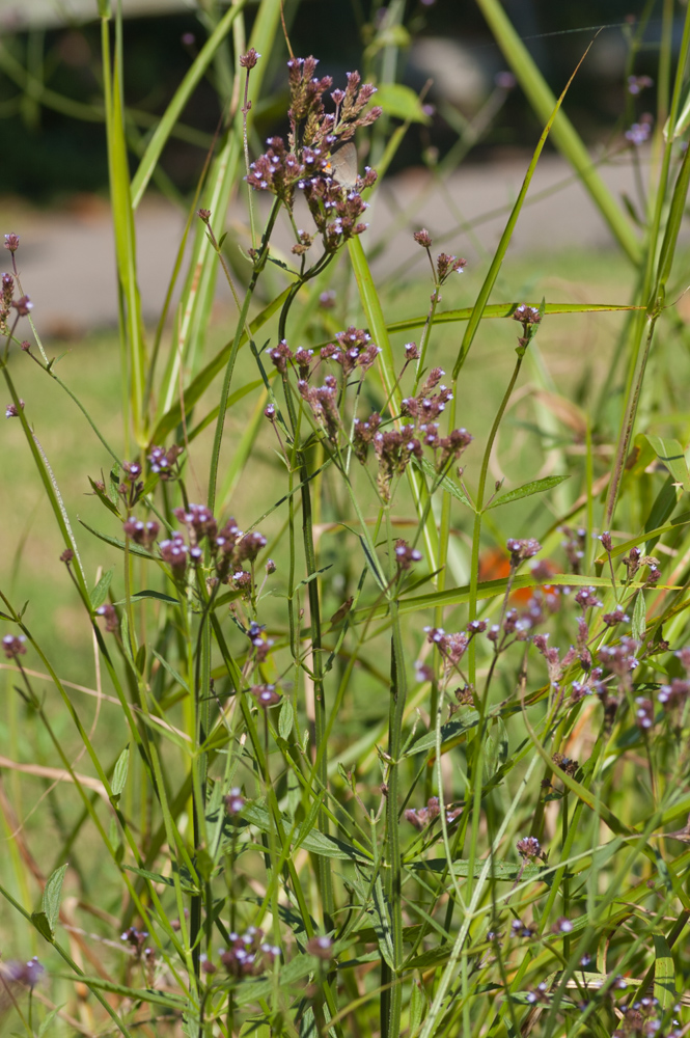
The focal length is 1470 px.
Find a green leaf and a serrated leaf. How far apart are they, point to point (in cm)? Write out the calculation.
Green leaf: at (503, 312), depth ≈ 92.2 cm
Serrated leaf: at (528, 490), depth ≈ 84.0 cm
Gap in the image plane ≈ 11.3 cm
Depth gap = 92.2 − 84.0 = 8.2 cm
Total distance = √(gap in the image plane² + depth gap²) = √(11.3² + 8.2²) = 14.0 cm
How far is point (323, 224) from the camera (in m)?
0.803
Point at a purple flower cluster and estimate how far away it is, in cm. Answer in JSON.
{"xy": [315, 155], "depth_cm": 78.8}
